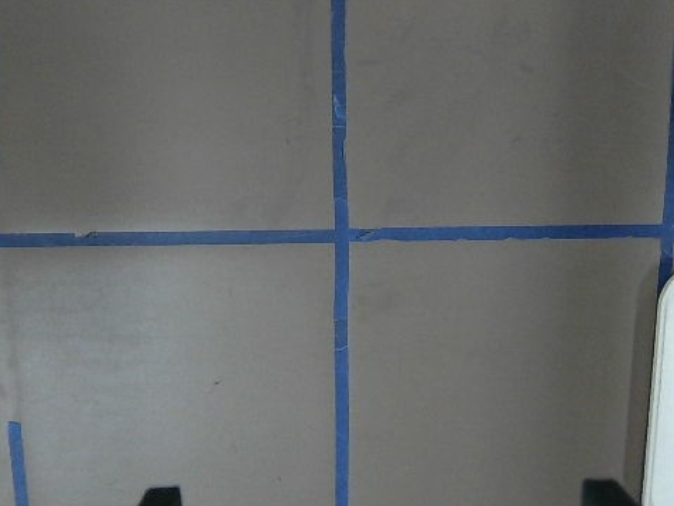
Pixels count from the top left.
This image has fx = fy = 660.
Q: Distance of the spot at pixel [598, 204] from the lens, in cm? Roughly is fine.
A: 48cm
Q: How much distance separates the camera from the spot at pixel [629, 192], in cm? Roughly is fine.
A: 48cm
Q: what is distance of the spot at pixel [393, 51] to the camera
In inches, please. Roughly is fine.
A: 18in
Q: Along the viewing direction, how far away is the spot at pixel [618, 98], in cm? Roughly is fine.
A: 47cm
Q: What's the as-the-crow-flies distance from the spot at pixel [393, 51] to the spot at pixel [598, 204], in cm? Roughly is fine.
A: 18cm
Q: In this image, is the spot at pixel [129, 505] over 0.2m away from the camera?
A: Yes
